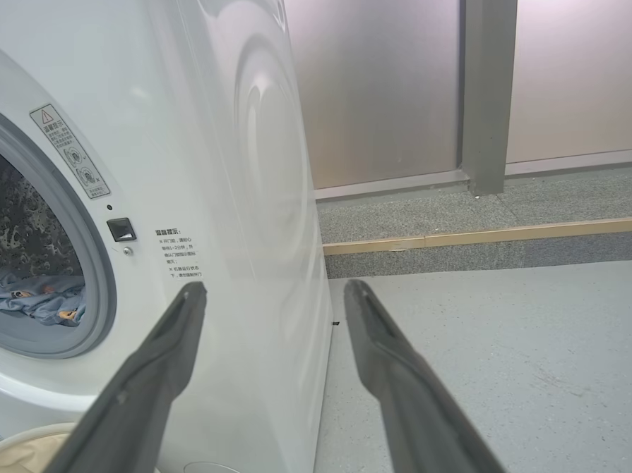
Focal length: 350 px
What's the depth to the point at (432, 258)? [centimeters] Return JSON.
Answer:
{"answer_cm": 97.3}
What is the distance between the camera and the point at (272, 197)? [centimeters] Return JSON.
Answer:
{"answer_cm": 41.7}
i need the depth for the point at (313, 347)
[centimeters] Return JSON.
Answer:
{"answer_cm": 60.7}
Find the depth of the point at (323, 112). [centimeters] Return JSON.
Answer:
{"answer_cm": 109.9}
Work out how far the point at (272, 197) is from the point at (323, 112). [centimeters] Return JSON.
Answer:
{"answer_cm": 76.6}
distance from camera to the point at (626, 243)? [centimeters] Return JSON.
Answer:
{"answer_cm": 91.0}
